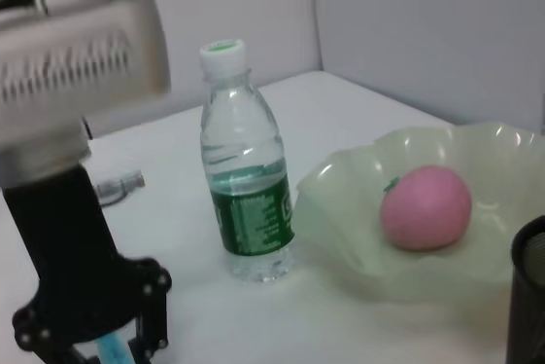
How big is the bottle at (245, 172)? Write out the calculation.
Physical size ~ 17.8 cm
Endpoints: (226, 41), (262, 281)
Size in pixels = sqrt((262 - 226)**2 + (281 - 41)**2) = 243 px
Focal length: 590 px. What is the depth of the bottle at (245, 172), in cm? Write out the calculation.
Distance from the camera = focal length * physical size / size in pixels = 590 * 17.8 / 243 = 43.2 cm
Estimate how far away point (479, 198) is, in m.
0.483
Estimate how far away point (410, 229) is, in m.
0.431
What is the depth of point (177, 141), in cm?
75.2
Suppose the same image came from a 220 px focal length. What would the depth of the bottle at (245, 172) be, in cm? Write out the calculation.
Distance from the camera = focal length * physical size / size in pixels = 220 * 17.8 / 243 = 16.1 cm
